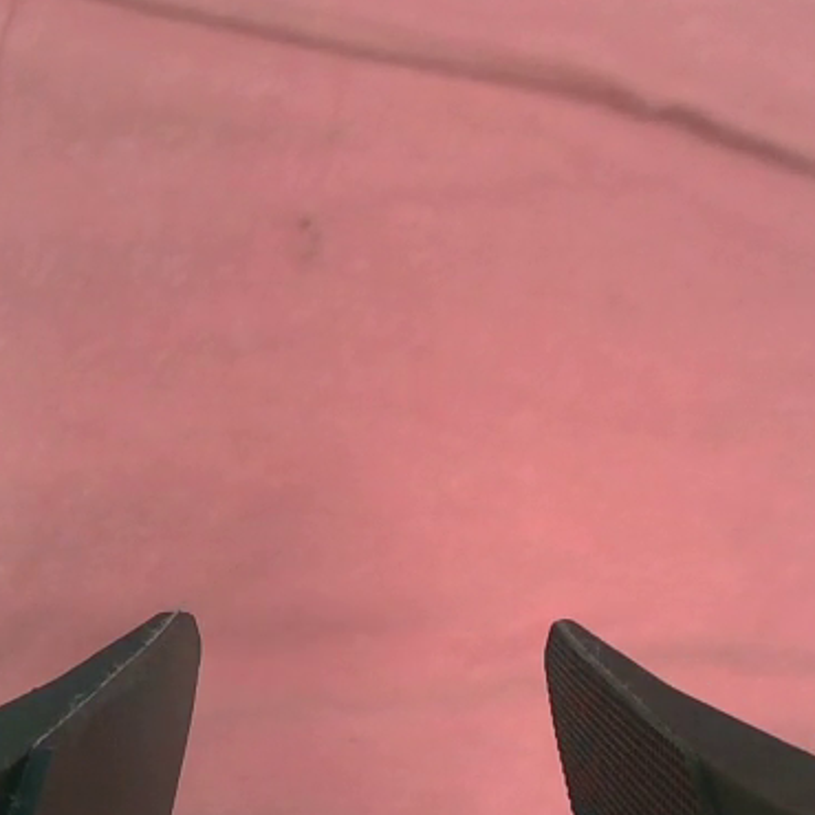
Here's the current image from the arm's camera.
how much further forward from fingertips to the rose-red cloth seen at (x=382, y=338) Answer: 10.8 cm
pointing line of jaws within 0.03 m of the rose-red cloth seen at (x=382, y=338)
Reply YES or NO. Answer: YES
